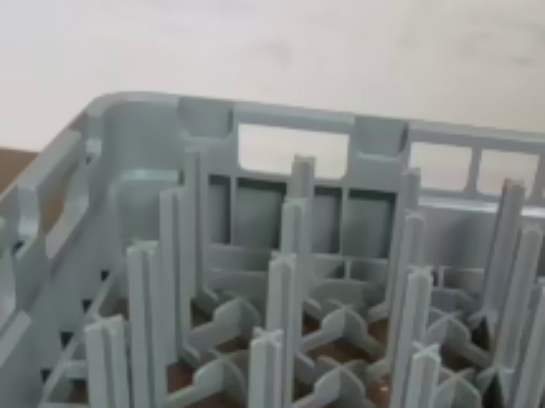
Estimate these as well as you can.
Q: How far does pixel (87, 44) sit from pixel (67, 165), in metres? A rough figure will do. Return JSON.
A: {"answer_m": 0.24}
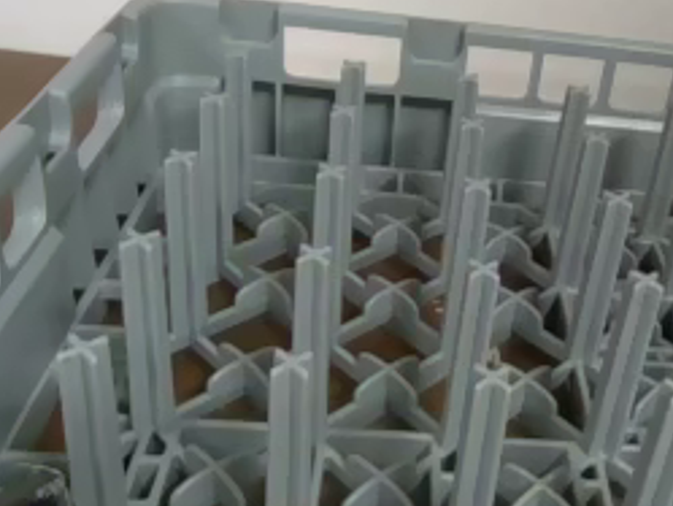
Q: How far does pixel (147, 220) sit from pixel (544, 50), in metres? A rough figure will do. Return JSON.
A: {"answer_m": 0.22}
